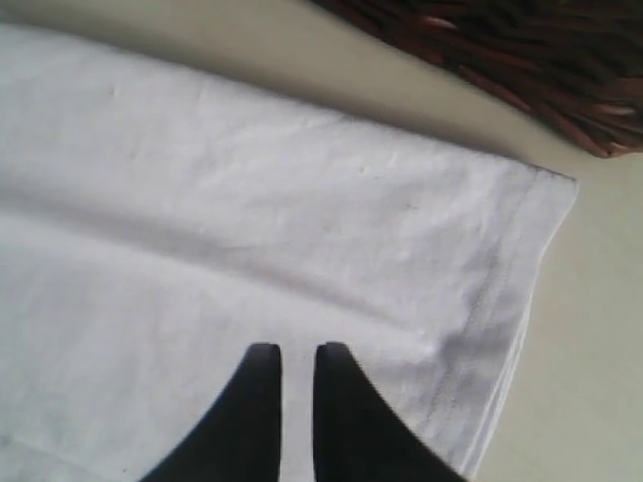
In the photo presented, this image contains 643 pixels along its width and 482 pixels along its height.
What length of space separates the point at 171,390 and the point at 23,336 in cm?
6.5

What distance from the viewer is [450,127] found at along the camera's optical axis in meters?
0.28

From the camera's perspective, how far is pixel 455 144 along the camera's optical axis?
0.894ft

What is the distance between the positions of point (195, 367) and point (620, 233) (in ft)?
0.64

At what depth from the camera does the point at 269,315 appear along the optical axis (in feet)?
0.84

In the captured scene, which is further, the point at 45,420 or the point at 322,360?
the point at 45,420

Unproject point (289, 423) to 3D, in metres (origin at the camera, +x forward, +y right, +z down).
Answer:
(0.254, -0.014, 0.077)

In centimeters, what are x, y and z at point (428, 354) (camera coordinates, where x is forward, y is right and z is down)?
(26.2, 4.6, 4.9)

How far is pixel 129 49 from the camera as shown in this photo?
26.4 cm

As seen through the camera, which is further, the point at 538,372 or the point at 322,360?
the point at 538,372

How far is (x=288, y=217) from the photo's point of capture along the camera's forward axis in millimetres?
260

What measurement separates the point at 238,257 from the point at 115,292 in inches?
2.10

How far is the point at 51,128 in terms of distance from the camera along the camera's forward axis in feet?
0.83

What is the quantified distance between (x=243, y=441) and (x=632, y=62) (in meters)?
0.19

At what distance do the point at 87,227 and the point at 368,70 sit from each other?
0.14 m

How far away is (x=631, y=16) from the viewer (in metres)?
0.19

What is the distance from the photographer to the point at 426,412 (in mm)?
260

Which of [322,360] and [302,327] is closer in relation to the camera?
[322,360]

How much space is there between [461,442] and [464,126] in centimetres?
13.9

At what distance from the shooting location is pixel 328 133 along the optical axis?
266 mm

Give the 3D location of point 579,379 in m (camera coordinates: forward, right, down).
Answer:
(0.268, 0.111, 0.060)
